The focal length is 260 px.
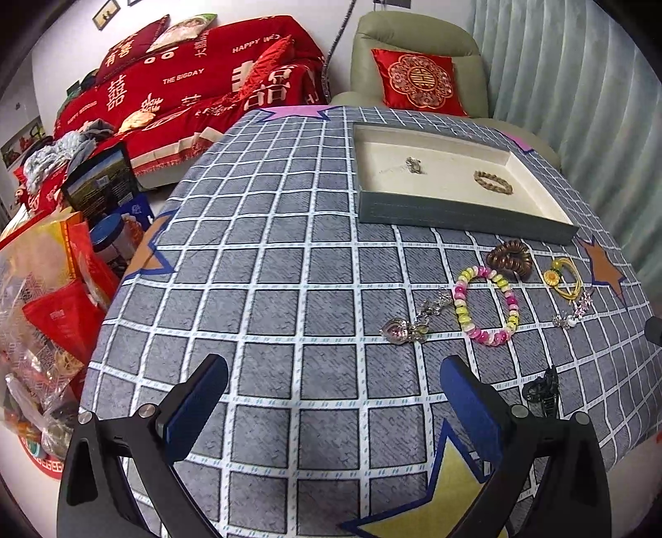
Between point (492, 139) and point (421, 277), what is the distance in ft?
1.707

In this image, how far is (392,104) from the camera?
3.103ft

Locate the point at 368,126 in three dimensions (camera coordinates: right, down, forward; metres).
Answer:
(0.056, -0.219, 0.347)

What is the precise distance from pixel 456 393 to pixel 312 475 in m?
0.090

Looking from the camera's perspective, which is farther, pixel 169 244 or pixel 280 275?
pixel 169 244

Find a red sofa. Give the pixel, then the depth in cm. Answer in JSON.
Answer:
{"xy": [186, 90], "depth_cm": 113.0}

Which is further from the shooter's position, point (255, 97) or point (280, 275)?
point (255, 97)

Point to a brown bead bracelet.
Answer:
(508, 256)

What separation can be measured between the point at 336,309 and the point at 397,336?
0.150 feet

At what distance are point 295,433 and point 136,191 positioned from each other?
24.27 inches

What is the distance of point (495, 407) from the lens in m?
0.062

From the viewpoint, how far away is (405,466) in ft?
0.351

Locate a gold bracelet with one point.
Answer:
(492, 181)

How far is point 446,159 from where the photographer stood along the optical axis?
0.338 meters

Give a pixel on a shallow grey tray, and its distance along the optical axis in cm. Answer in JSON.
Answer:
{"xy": [455, 212], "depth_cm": 21.5}

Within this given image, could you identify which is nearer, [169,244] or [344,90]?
[169,244]

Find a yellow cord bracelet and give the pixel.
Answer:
[563,277]

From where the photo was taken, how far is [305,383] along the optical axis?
0.467ft

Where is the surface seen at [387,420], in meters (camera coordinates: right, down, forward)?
(0.032, 0.087, 0.126)

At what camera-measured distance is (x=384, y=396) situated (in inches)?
5.41

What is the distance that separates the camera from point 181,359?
0.148m

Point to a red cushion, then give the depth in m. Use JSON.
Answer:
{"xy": [418, 79], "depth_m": 0.879}

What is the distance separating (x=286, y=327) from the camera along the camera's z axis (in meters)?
0.167
